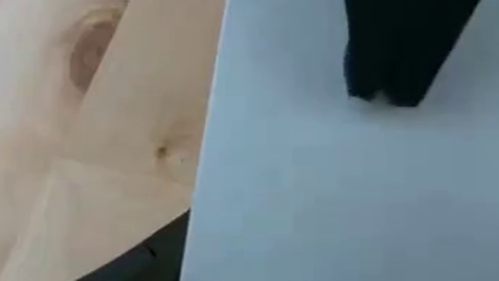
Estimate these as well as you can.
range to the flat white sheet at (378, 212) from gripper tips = 4.1 cm
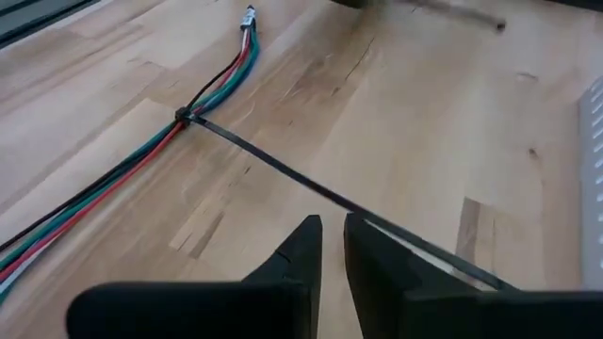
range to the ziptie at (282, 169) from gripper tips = 8.4 cm
